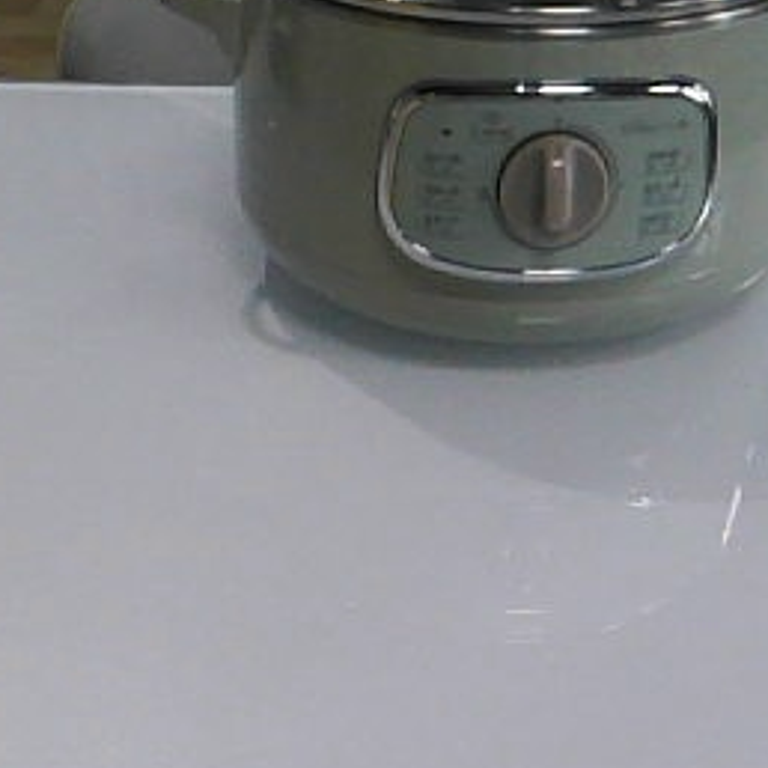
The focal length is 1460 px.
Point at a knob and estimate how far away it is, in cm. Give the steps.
Location: (555, 180)
Edge pixels: (555, 132), (555, 248)
Span in pixels = 248 − 132 = 116 px
True span ≈ 4.1 cm
Depth = focal length × true span / span in pixels = 1460 × 4.1 / 116 = 51.6 cm
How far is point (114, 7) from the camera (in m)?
0.917
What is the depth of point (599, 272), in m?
0.543
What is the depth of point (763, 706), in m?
0.432
